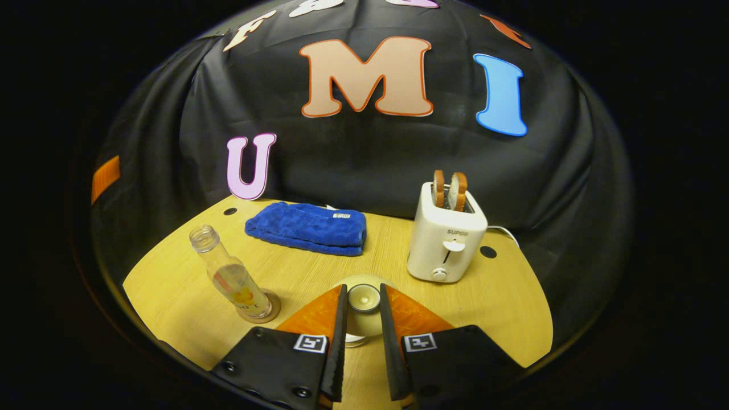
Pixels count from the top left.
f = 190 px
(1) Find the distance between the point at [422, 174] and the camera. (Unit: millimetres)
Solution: 493mm
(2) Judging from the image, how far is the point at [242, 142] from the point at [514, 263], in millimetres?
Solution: 968mm
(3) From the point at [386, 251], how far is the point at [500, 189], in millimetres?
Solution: 382mm
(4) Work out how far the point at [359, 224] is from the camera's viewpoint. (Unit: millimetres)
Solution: 467mm
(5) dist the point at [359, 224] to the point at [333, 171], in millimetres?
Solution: 224mm
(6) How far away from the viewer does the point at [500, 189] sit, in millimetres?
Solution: 420mm
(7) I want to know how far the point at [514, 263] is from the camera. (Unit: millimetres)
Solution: 354mm
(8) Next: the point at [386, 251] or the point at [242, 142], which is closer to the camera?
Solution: the point at [386, 251]
